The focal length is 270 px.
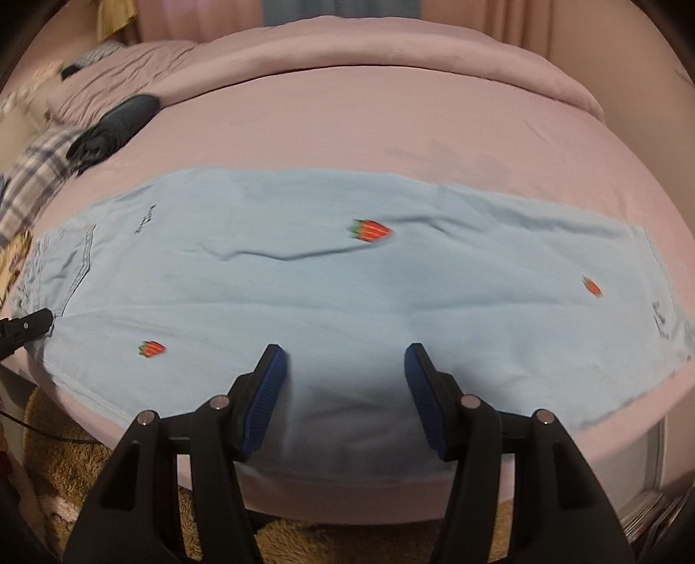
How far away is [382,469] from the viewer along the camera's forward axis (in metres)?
0.092

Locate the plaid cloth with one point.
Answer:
(39, 174)

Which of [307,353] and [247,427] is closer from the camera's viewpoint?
[247,427]

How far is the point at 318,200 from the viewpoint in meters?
0.169

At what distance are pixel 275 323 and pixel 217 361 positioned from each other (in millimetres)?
36

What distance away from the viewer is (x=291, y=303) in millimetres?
133

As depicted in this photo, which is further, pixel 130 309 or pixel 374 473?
pixel 130 309

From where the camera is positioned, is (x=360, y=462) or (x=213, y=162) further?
(x=213, y=162)

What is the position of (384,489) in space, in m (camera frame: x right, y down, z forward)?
(0.015, 0.087, 0.087)

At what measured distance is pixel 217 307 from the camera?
133 millimetres

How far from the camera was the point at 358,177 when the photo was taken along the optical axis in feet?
0.578

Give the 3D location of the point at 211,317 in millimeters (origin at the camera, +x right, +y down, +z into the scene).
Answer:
(-75, 18, 130)

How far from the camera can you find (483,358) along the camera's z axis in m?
0.115

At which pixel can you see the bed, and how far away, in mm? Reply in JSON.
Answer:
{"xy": [391, 117], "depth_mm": 260}

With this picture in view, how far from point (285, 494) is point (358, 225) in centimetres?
14.9

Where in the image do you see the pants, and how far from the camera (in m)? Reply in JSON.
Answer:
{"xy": [330, 278], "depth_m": 0.139}

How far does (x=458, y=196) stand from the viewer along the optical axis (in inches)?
6.55

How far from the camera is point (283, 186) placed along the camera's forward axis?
17.9 centimetres

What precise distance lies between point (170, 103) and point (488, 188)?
0.762 meters

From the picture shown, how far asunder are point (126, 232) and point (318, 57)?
0.521 m
